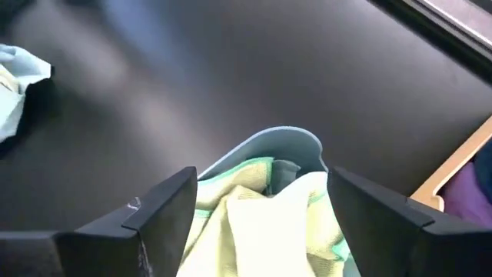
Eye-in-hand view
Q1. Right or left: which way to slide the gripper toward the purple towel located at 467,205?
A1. Right.

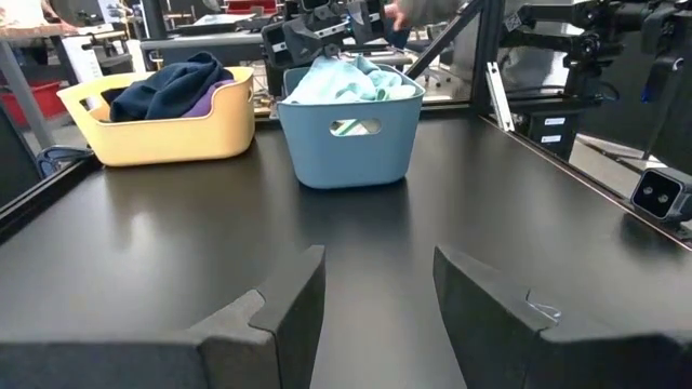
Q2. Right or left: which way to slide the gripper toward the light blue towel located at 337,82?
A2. Left.

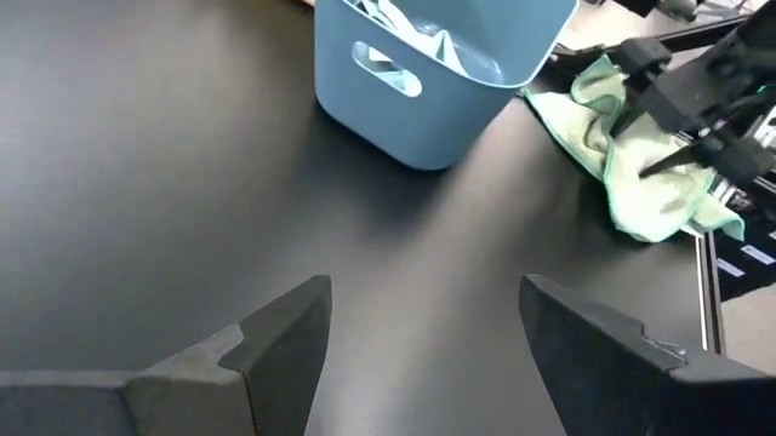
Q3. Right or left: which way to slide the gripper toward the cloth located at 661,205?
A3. Right.

